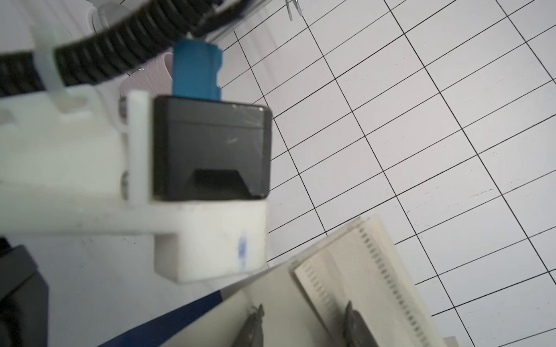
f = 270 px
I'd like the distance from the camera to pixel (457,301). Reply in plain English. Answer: 46.0 cm from the camera.
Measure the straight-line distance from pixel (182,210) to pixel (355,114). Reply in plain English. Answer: 52.9 cm or so.
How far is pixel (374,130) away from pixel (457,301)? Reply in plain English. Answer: Approximately 33.6 cm.
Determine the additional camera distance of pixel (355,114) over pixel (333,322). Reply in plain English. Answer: The gap is 46.0 cm.
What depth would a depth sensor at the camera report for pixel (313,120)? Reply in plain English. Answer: Looks like 58.5 cm.
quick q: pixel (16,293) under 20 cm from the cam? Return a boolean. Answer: True
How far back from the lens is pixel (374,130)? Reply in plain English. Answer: Around 53.6 cm.
